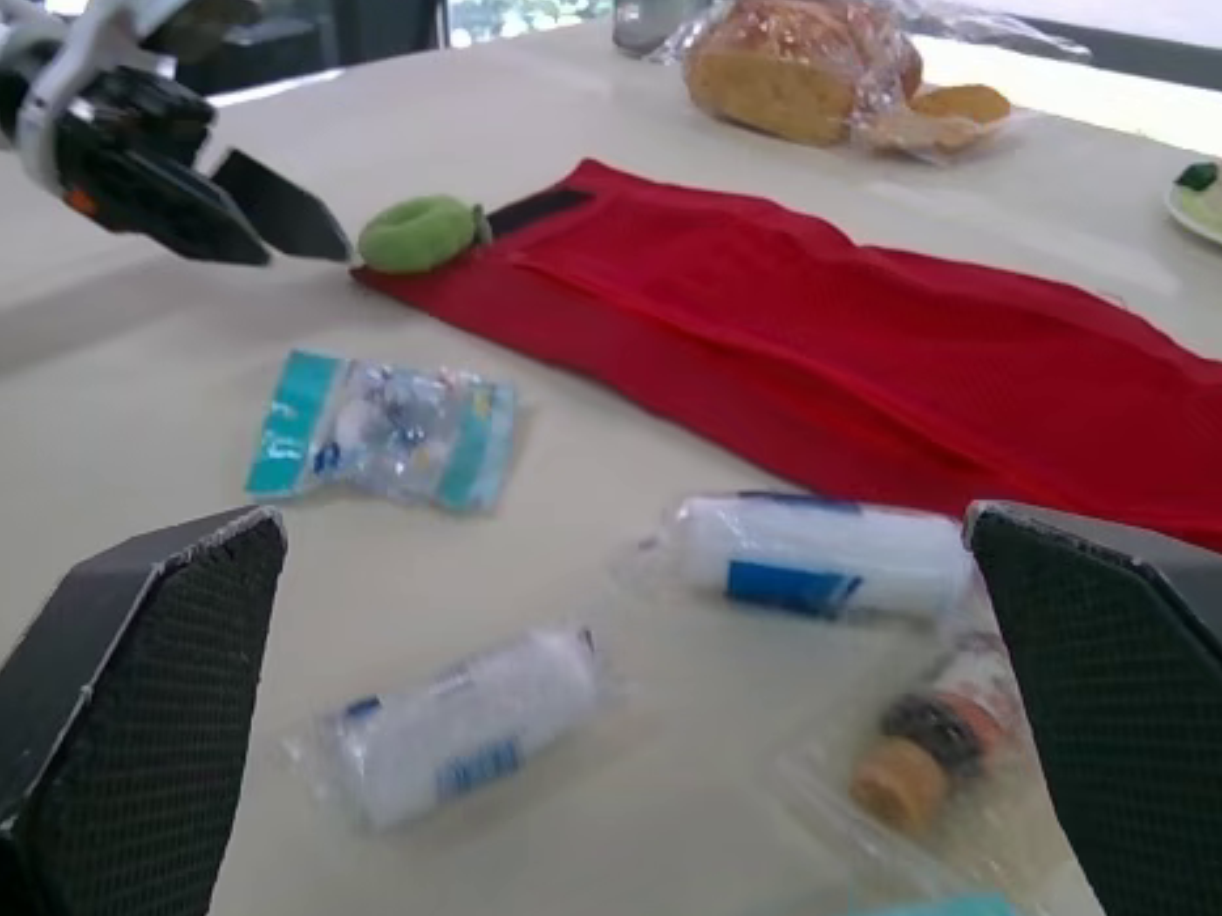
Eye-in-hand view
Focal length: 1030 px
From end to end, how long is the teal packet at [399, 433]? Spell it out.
nine centimetres
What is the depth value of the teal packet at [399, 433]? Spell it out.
thirty-seven centimetres
